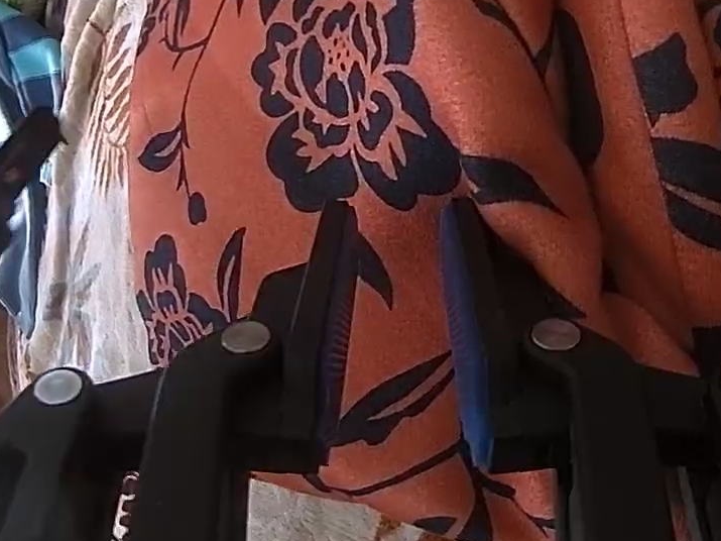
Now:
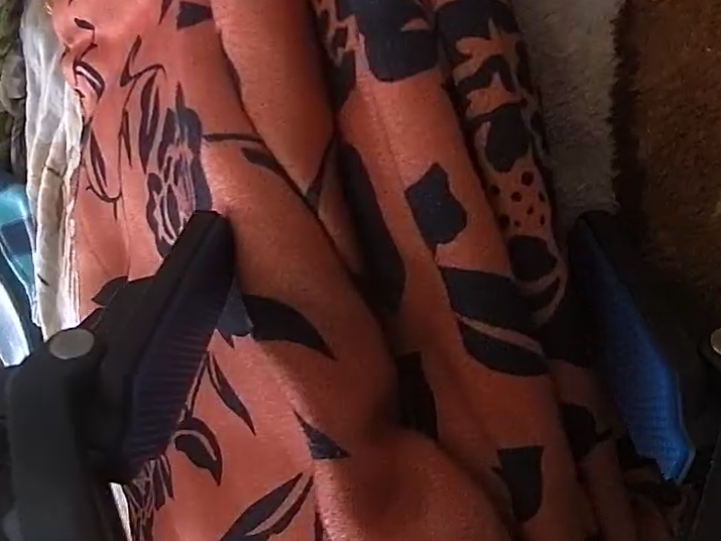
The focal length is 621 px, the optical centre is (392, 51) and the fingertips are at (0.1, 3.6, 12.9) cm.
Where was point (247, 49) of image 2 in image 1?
out of view
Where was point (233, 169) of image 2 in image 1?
[461, 18]
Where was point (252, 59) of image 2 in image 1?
out of view
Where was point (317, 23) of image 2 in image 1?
out of view
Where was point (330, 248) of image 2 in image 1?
[551, 108]
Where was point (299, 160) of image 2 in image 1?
[530, 18]
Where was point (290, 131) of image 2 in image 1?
out of view
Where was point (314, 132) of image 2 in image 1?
out of view
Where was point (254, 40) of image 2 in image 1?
out of view
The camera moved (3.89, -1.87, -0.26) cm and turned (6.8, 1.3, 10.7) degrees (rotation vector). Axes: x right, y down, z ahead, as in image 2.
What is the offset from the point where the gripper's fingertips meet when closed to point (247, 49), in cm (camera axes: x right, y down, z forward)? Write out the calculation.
Match in image 1: out of view, so can't triangulate
Depth by eye ~ 12.5 cm
Right of the camera = (x - centre x) * depth / focal length = (247 - 392) * 12.5 / 621 = -2.9 cm
Down from the camera = (y - centre y) * depth / focal length = (49 - 51) * 12.5 / 621 = 0.0 cm
Offset = (right, down, depth) - fingertips = (-2.9, 0.0, 12.5) - (0.1, 3.6, 12.9) = (-3.0, -3.6, -0.4) cm
Between the fingers? no
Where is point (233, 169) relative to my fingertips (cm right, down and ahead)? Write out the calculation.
Match in image 1: (461, 18)
Lens distortion: small
Without the rotation = (461, 18) rotated by (-6.8, -1.3, -10.7) degrees = (446, 80)
Shift in x = 446 - 233 = 213 px
Pixels from centre = 446 - 392 = 54 px
Depth = (focal length * move right - pixels from centre * move ahead) / shift = (621 * 3.89 - 54 * (-0.26)) / 213 = (2415.69 - (-14.04)) / 213 = 2429.73 / 213 = 11.4 cm
Right of the camera = (x - centre x) * depth / focal length = (233 - 392) * 11.4 / 621 = -2.9 cm
Down from the camera = (y - centre y) * depth / focal length = (169 - 51) * 11.4 / 621 = 2.2 cm
Offset = (right, down, depth) - fingertips = (-2.9, 2.2, 11.4) - (0.1, 3.6, 12.9) = (-3.0, -1.4, -1.5) cm
Between the fingers? maybe
